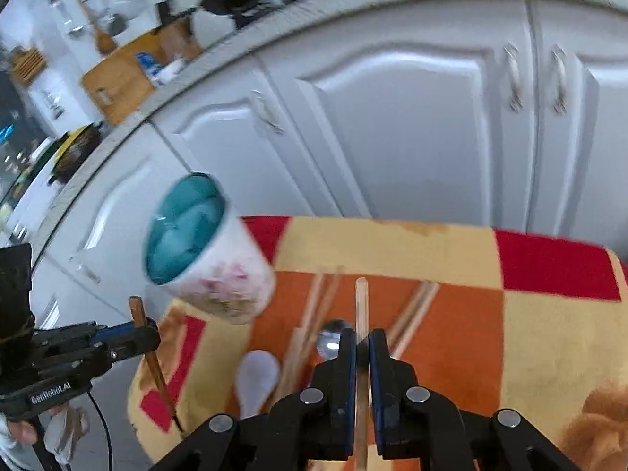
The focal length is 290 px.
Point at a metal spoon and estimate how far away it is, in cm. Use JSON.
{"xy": [328, 341], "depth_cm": 24.8}
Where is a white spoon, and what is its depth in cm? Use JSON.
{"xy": [257, 378], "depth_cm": 25.7}
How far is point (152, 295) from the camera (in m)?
0.693
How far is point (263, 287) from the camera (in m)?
0.312
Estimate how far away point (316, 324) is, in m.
0.284
